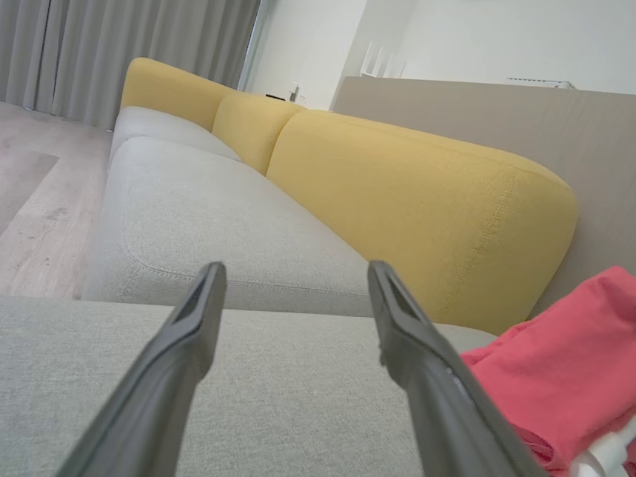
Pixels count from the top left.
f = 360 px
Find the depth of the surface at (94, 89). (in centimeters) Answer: 287 cm
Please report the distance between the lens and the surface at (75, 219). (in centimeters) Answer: 124 cm
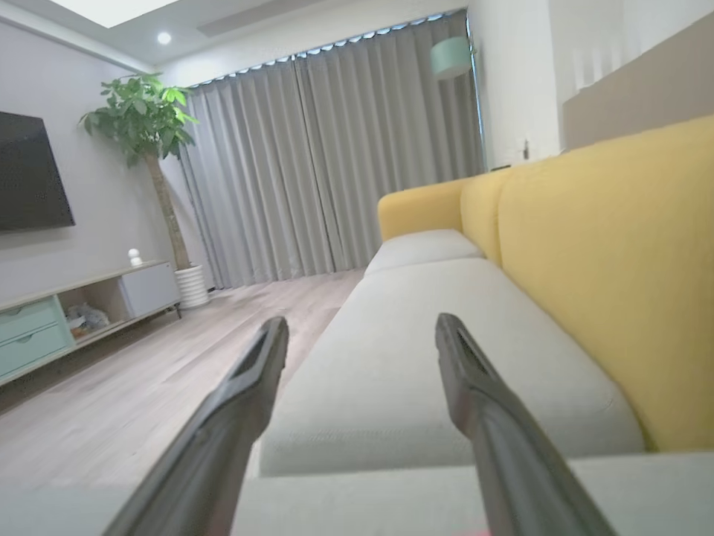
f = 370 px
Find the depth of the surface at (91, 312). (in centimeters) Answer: 237 cm
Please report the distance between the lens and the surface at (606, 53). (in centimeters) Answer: 142 cm
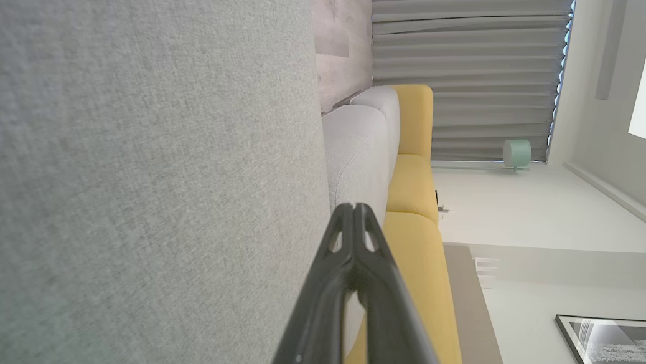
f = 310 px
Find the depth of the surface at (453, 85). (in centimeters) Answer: 331 cm
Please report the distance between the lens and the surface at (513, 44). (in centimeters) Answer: 301 cm
